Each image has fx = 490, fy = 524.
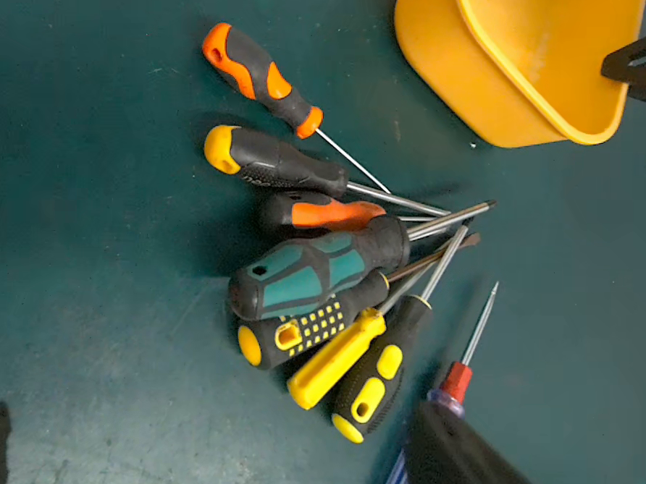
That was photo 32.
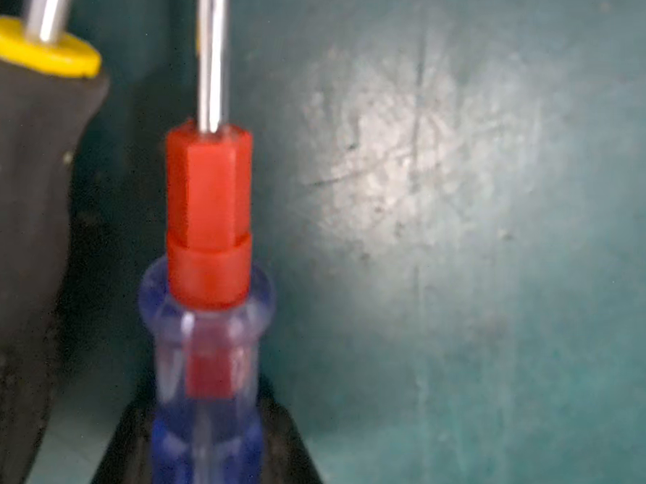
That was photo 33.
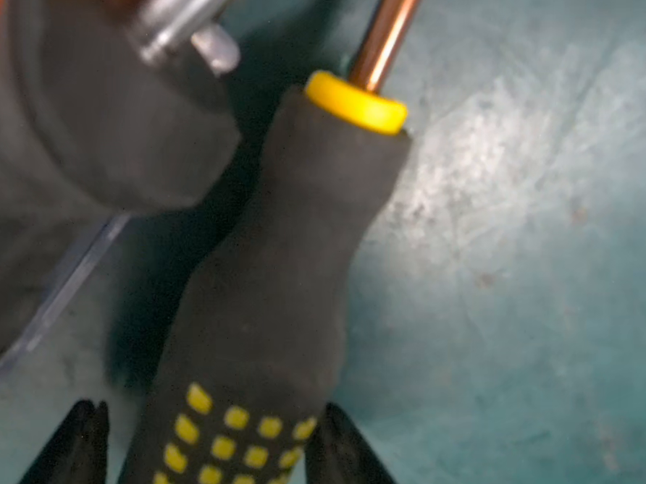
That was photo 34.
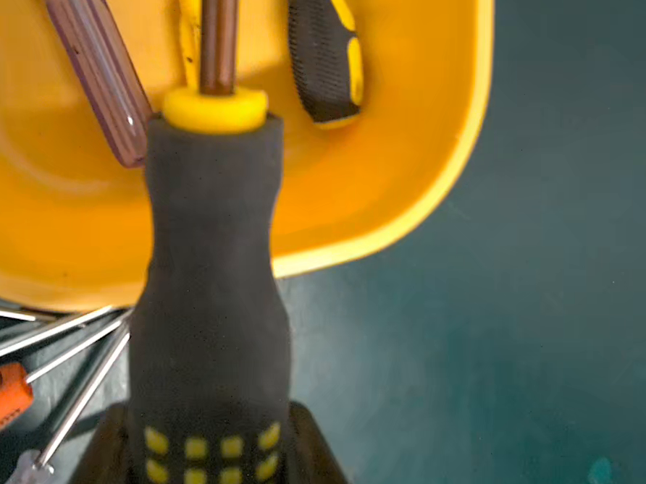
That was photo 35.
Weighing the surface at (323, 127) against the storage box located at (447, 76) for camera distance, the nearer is the storage box located at (447, 76).
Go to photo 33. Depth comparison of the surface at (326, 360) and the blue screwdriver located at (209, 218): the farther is the surface at (326, 360).
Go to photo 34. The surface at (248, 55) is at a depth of 2.8 inches.
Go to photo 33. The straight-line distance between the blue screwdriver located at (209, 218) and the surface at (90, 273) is 1.1 inches.
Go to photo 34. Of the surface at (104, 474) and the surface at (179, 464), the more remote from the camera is the surface at (104, 474).
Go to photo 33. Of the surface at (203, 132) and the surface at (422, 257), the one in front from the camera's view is the surface at (203, 132).
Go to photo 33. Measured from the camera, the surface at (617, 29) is 3.2 inches away.
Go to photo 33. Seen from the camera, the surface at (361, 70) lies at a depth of 2.9 inches.
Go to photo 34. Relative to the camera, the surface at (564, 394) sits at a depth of 4.3 inches.
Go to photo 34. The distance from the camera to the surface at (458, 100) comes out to 3.2 inches.
